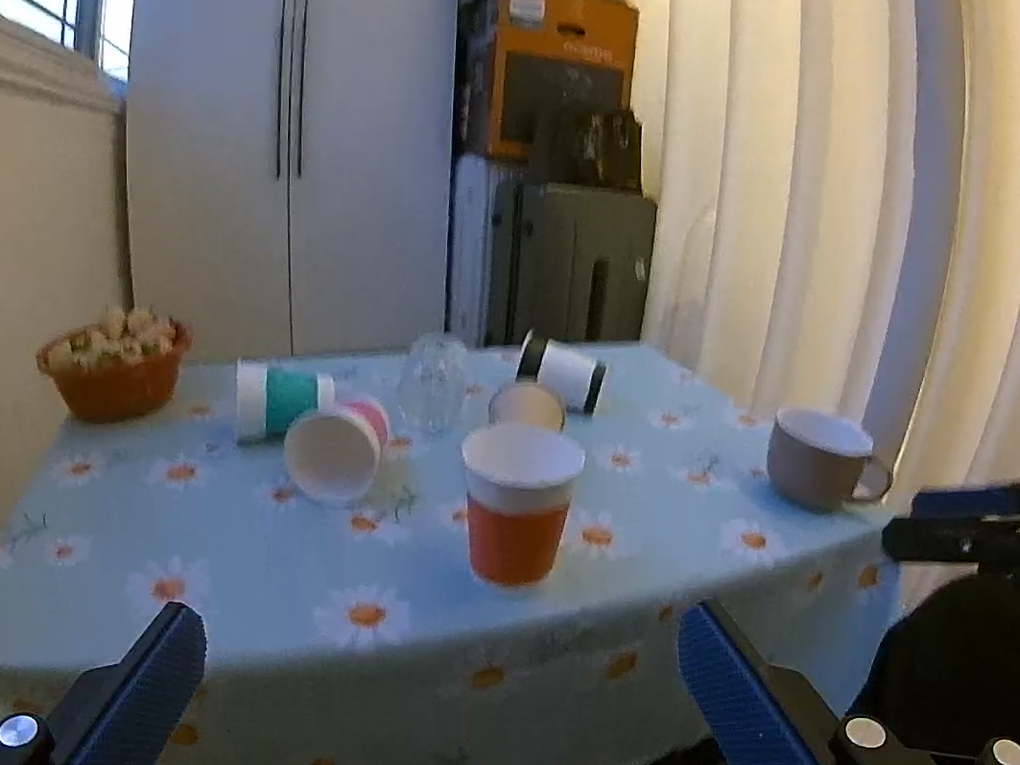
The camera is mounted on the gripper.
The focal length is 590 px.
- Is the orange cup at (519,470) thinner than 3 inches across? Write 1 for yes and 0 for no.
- 1
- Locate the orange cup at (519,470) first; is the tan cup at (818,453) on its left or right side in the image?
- right
